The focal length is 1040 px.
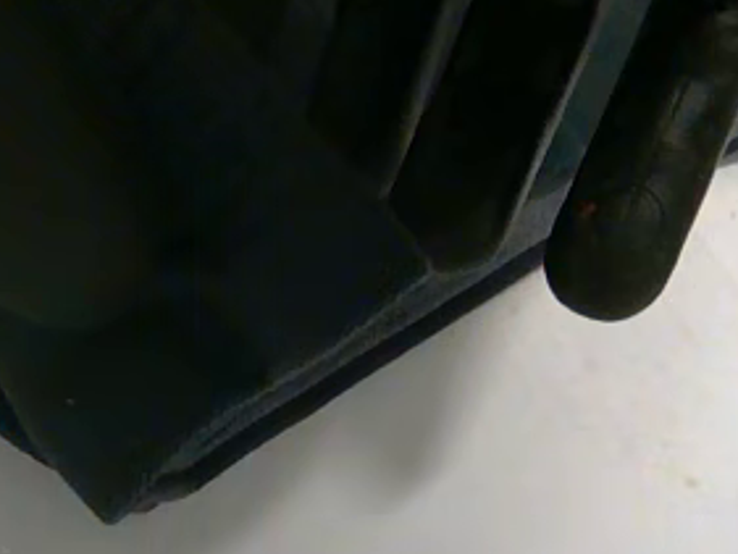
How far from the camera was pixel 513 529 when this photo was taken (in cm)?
16.8

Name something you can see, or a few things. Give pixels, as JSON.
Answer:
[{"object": "shorts", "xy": [216, 355]}]

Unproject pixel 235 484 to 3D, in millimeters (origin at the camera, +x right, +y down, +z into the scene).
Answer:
(-19, 30, 146)

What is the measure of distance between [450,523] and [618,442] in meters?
0.043

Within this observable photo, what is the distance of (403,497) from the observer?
16.0cm

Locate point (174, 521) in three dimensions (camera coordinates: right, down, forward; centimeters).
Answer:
(-2.7, 3.3, 13.9)

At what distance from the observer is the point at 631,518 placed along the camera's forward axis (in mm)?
183

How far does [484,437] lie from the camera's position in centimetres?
17.5

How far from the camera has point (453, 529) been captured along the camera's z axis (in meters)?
0.162

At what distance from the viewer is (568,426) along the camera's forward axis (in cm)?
18.6

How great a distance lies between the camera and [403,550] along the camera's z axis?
6.12 inches

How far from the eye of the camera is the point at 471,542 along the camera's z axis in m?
0.163
